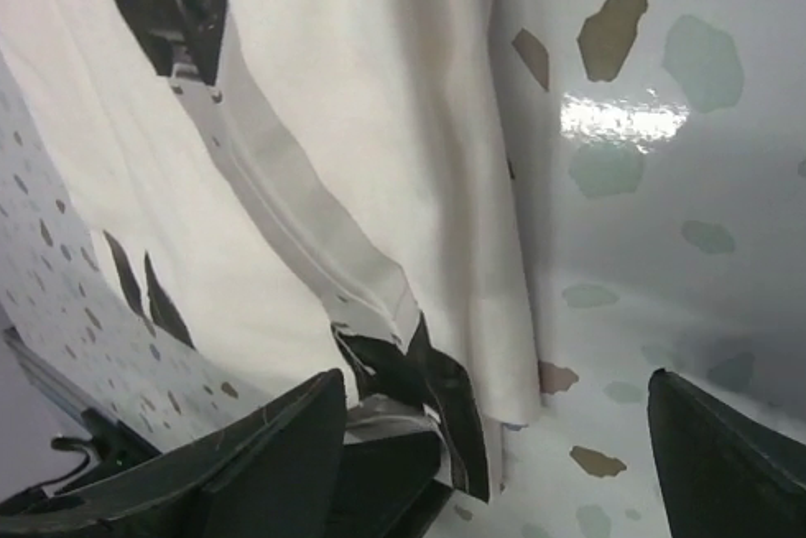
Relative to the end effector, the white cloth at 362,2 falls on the left.
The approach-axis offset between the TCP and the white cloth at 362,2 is 4.4 cm.
